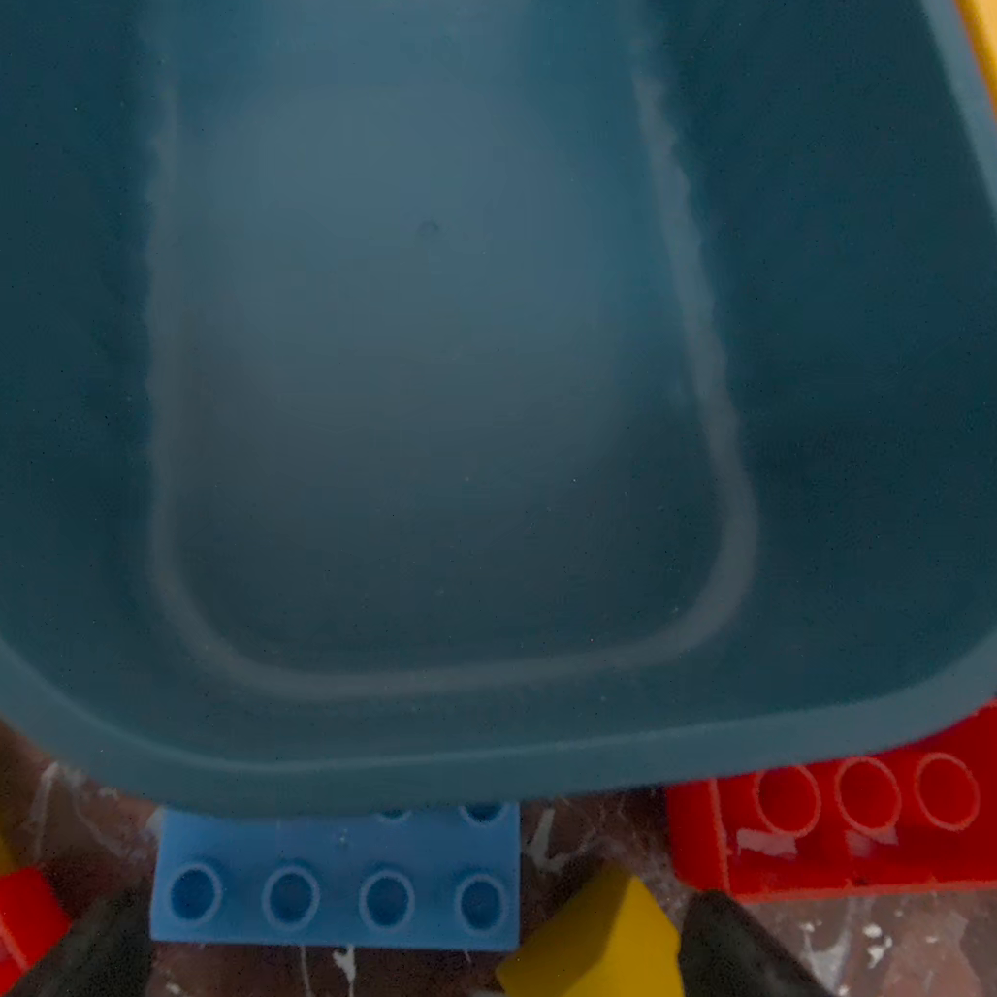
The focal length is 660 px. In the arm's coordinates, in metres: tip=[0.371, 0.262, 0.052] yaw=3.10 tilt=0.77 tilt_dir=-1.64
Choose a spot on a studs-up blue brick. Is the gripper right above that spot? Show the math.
Studs-up blue brick: pixel (414, 875)
Going straight down, the gripper lands at: (408, 893)
Gap right in the image ≈ 0.001 m
Gap up in the image ≈ 0.003 m
Image right, in the arm's axes = (cos(yaw), sin(yaw)) = (cos(3.10), sin(3.10)) = (-0.999, 0.042)
Image up, in the arm's axes = (-sin(yaw), cos(yaw)) = (-0.042, -0.999)
Move = gap right × image right + gap up × image up = 0.001 × (-0.999, 0.042) + 0.003 × (-0.042, -0.999) = (-0.001, -0.003) m
New position = tip + move = (0.371, 0.262) + (-0.001, -0.003) = (0.370, 0.259) m
Length of the move = √((-0.001)² + (-0.003)²) = 0.003 m
Lined up (within 0.02 m)? 0.003 < 0.02, so yes
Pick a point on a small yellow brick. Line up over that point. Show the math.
Small yellow brick: pixel (589, 980)
Going straight down, the gripper lands at: (408, 893)
Gap right in the image ≈ 0.029 m
Gap up in the image ≈ -0.011 m
Image right, in the arm's axes = (cos(yaw), sin(yaw)) = (cos(3.10), sin(3.10)) = (-0.999, 0.042)
Image up, in the arm's axes = (-sin(yaw), cos(yaw)) = (-0.042, -0.999)
Move = gap right × image right + gap up × image up = 0.029 × (-0.999, 0.042) + (-0.011) × (-0.042, -0.999) = (-0.029, 0.012) m
New position = tip + move = (0.371, 0.262) + (-0.029, 0.012) = (0.342, 0.274) m
Length of the move = √((-0.029)² + 0.012²) = 0.031 m
Already lined up (within 0.02 m)? 0.031 ≥ 0.02, so no
